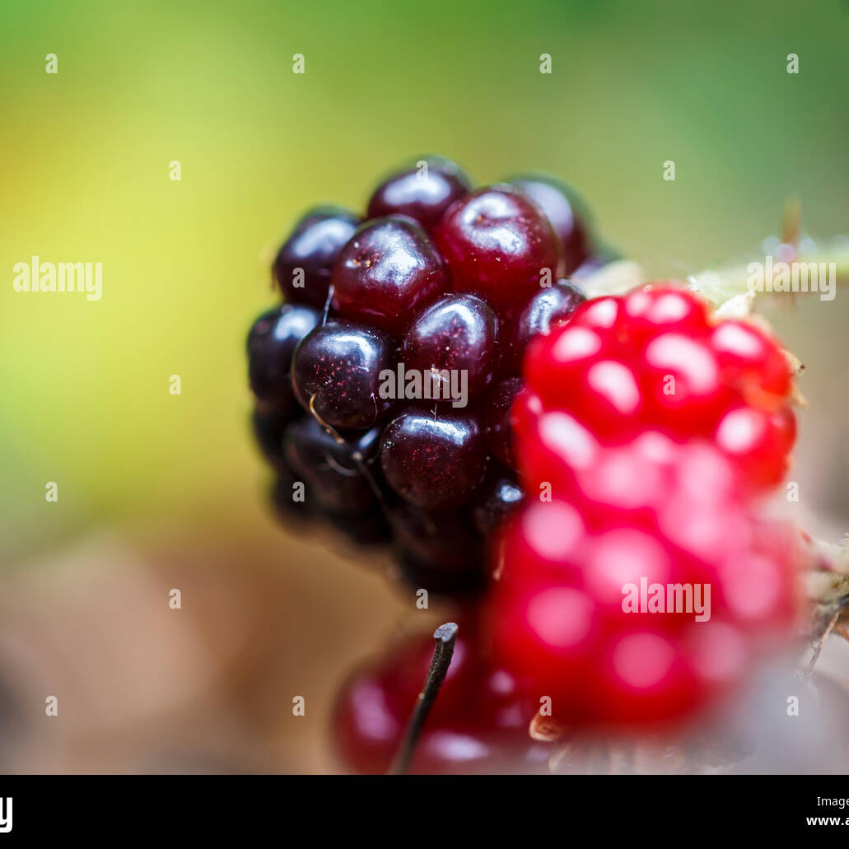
From this vantage point, how far off is the berry stem at (426, 695), in centimetres? Tell me briefly. 5.0 centimeters.
depth from camera for the ripe blackberry at (411, 359)
Measure in centimetres. Tell me briefly. Depth: 5.1 centimeters.
Depth of the spot at pixel (628, 356) from the viewer, in centimetres? Tell me briefly. 4.6 centimeters.
